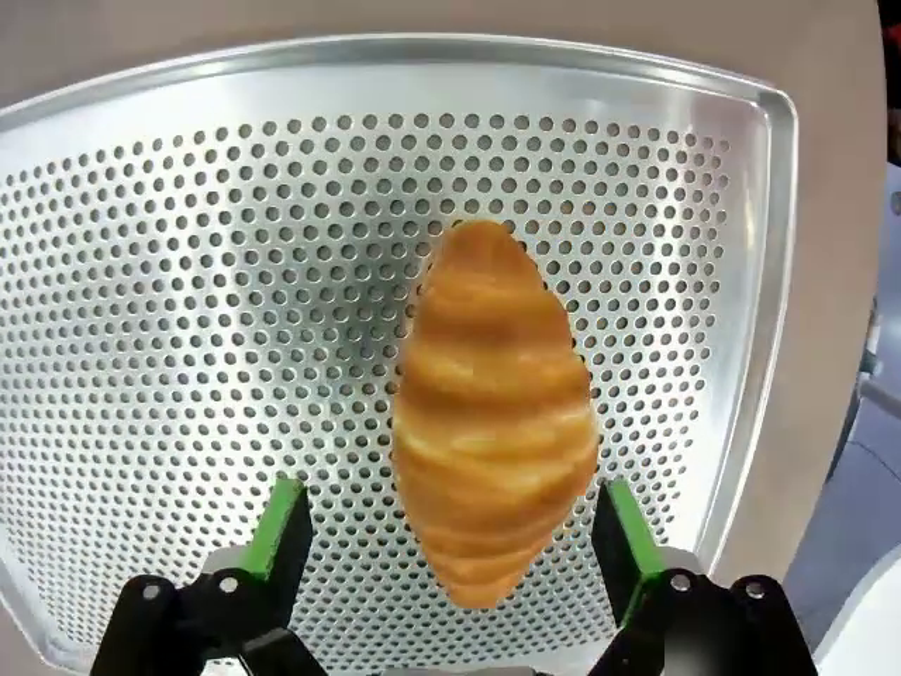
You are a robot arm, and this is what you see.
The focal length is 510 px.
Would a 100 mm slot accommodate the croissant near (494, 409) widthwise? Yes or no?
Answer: yes
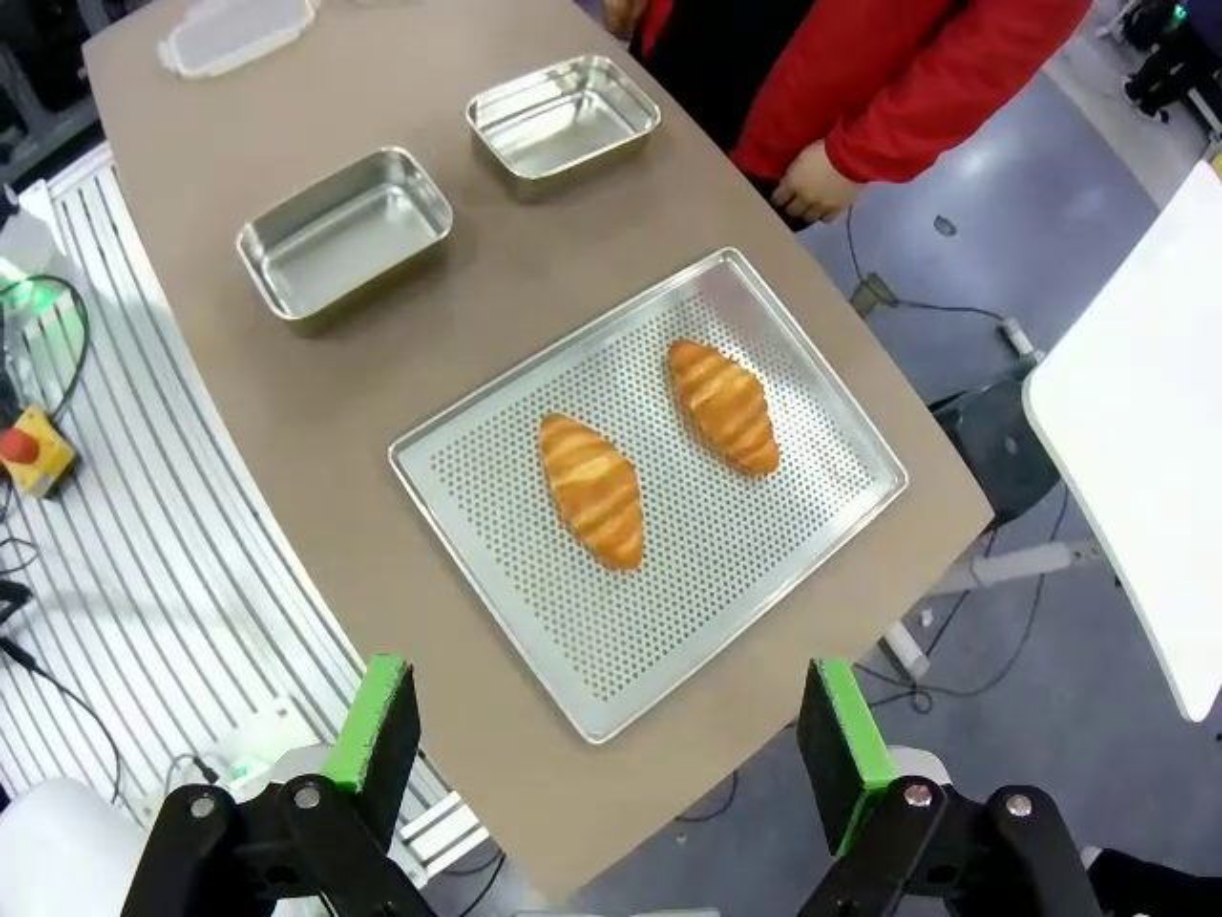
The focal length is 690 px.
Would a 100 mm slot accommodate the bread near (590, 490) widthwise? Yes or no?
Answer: yes
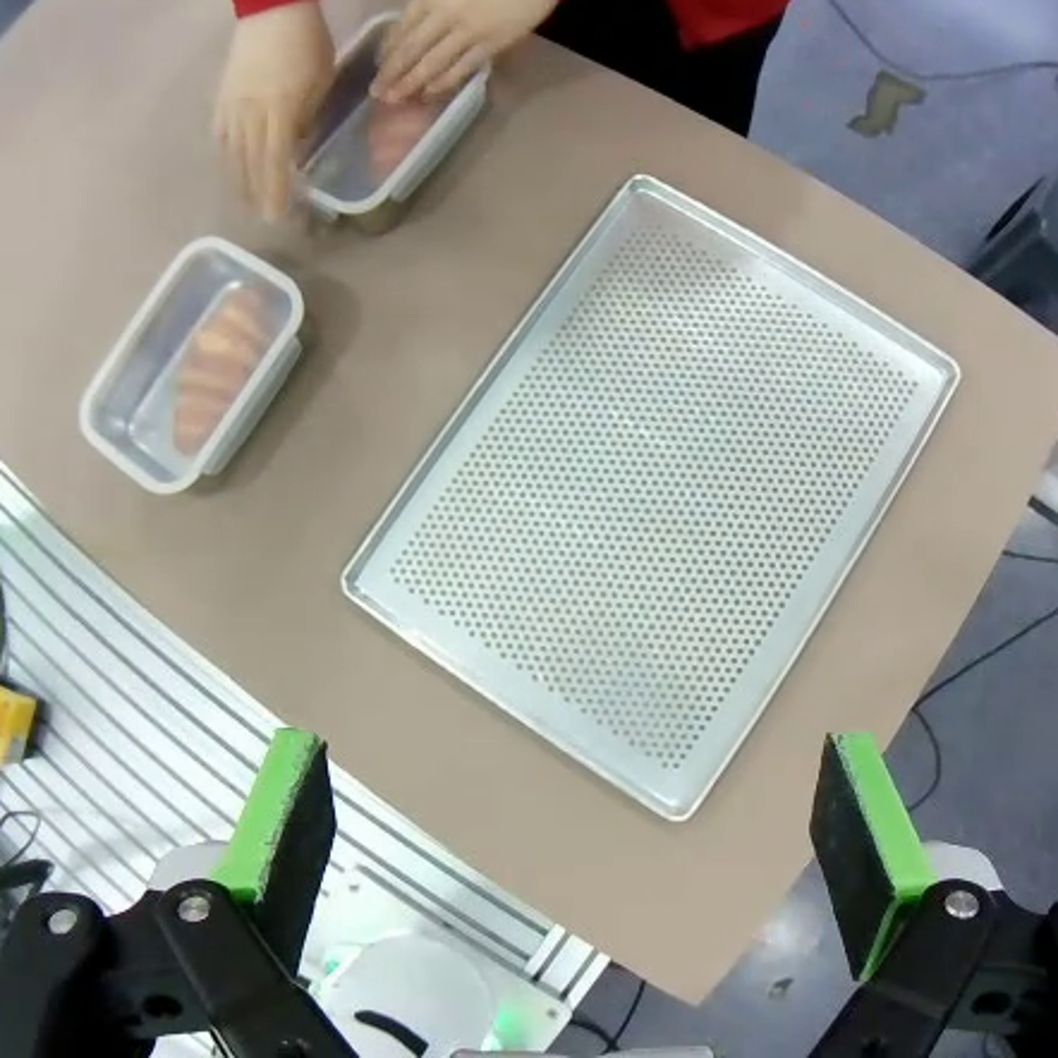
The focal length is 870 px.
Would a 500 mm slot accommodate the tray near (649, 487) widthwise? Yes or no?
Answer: yes
